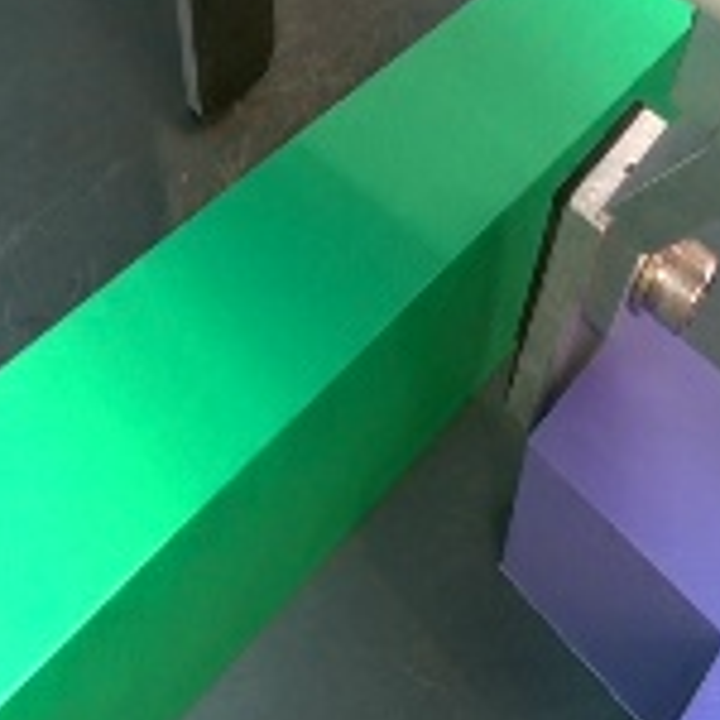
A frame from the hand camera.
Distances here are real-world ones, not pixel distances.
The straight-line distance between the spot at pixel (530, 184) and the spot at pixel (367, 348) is 0.040 meters.
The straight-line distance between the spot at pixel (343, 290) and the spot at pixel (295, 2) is 0.084 meters.
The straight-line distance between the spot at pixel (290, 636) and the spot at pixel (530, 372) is 0.054 meters.
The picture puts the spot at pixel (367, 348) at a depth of 0.115 meters.
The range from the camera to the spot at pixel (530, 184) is 0.133 meters.
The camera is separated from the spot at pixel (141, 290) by 0.121 meters.
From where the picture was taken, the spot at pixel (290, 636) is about 0.131 meters away.
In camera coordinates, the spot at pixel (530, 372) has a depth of 0.130 meters.
